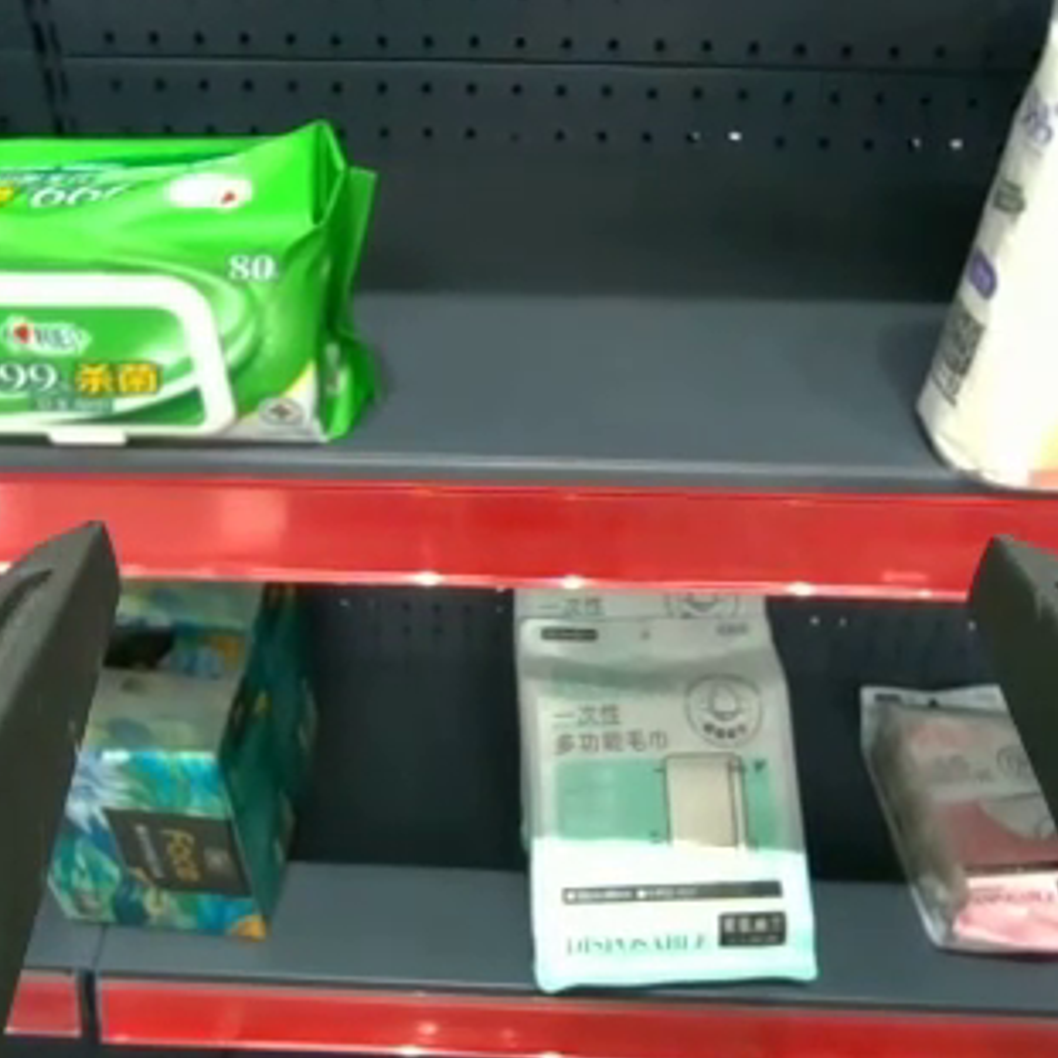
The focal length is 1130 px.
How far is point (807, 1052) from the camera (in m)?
0.690
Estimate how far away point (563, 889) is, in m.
0.677
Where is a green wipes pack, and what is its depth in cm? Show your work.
Position in the image: (66, 290)
Opposite edges: (51, 142), (56, 441)
Size in pixels = sqrt((56 - 51)**2 + (441 - 142)**2) = 299 px
Actual size ~ 10.3 cm
Distance = focal length * actual size / size in pixels = 1130 * 10.3 / 299 = 38.9 cm
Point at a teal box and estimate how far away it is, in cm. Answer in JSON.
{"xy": [192, 753], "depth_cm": 57.9}
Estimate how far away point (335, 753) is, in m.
0.795
